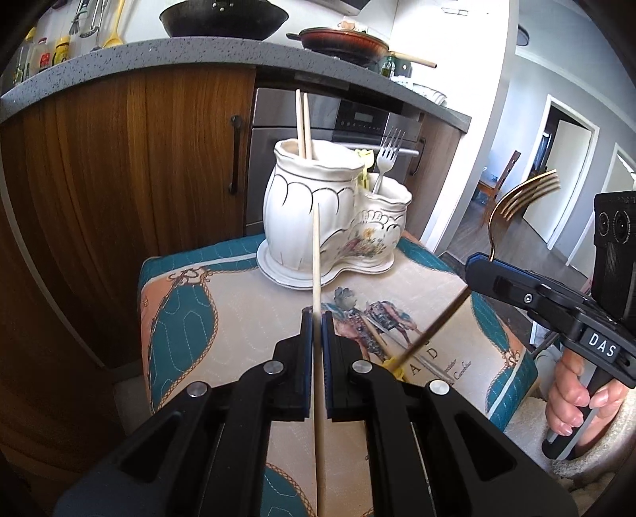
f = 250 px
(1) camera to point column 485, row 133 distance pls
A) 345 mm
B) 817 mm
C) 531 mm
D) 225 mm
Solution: B) 817 mm
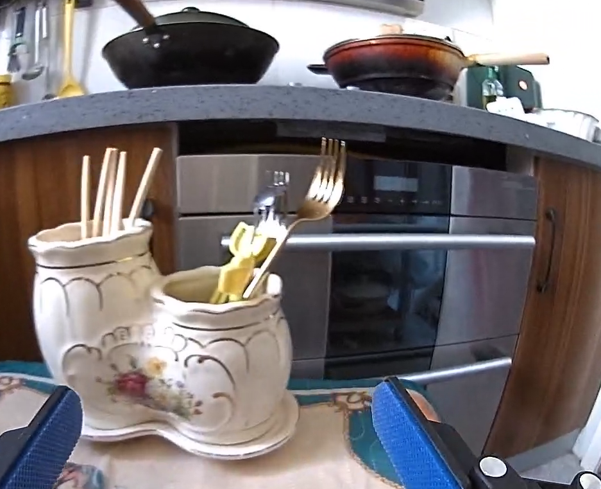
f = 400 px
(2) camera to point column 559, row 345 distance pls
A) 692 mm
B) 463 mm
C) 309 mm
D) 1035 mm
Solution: A) 692 mm
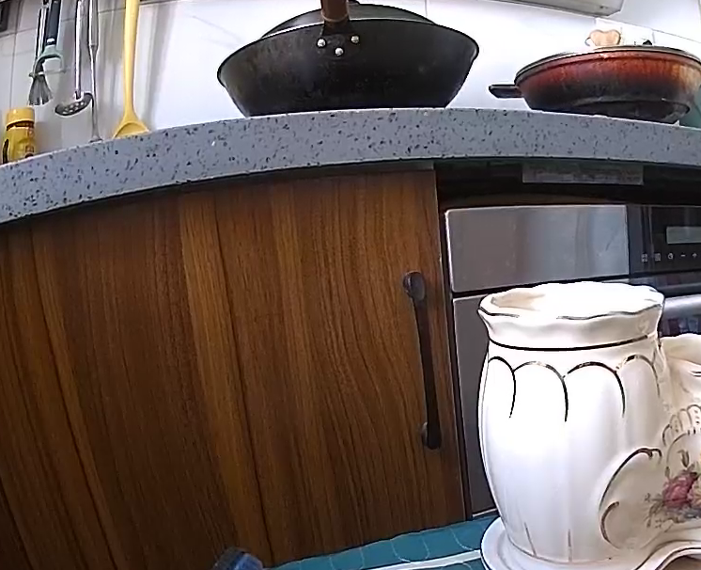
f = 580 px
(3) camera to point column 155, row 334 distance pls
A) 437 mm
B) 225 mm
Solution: A) 437 mm
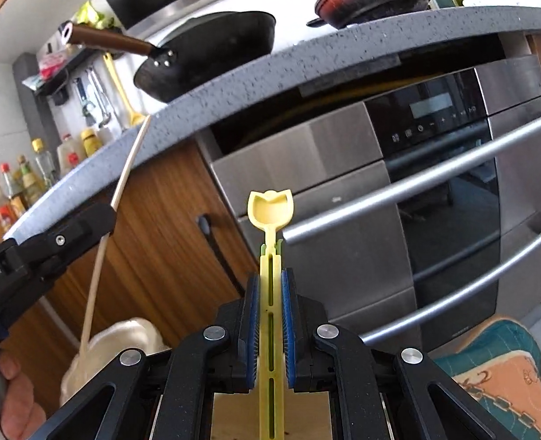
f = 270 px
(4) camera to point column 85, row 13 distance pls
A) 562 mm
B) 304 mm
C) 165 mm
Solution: A) 562 mm
